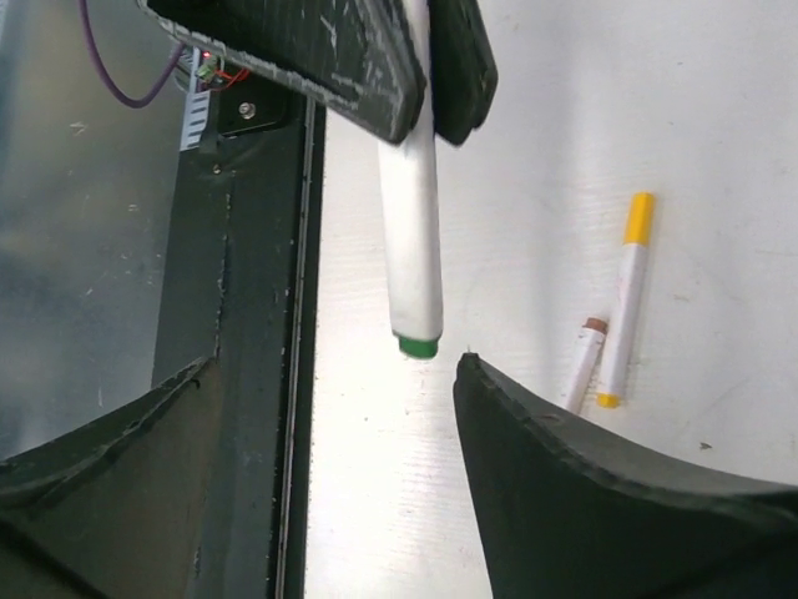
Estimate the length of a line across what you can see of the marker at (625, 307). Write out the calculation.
Physical span ≈ 12.3 cm
Edge pixels: (606, 407), (647, 193)
Span in the image = √((647 − 606)² + (407 − 193)²) = 218 px
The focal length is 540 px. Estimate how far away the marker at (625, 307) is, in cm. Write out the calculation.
Distance = focal length × physical span ÷ span in the image = 540 × 12.3 ÷ 218 = 30.5 cm
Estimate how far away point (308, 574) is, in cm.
35.8
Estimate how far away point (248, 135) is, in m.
0.455
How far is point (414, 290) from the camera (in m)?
0.122
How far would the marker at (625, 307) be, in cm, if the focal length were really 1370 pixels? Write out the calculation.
Distance = focal length × physical span ÷ span in the image = 1370 × 12.3 ÷ 218 = 77.3 cm
